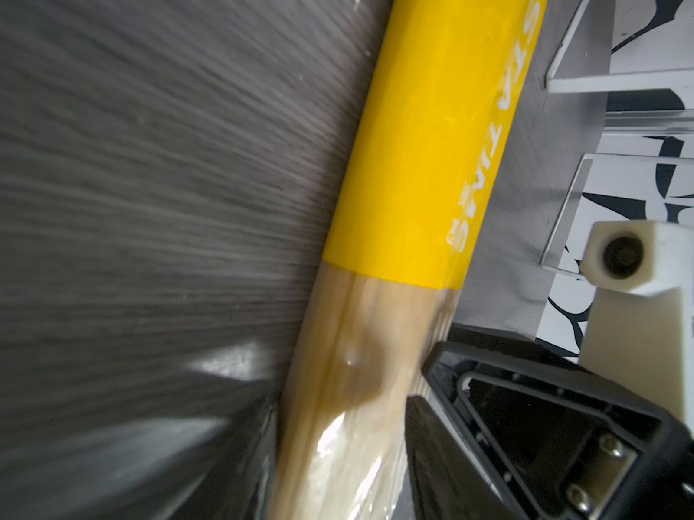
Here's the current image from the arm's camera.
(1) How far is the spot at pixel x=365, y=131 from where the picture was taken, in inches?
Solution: 3.4 in.
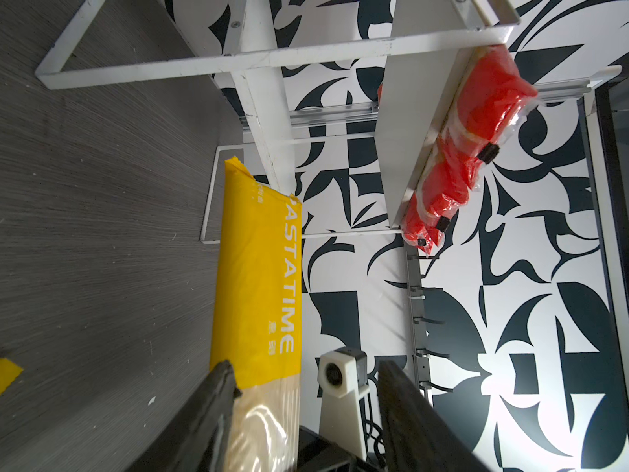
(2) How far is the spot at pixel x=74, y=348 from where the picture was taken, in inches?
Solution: 8.6 in.
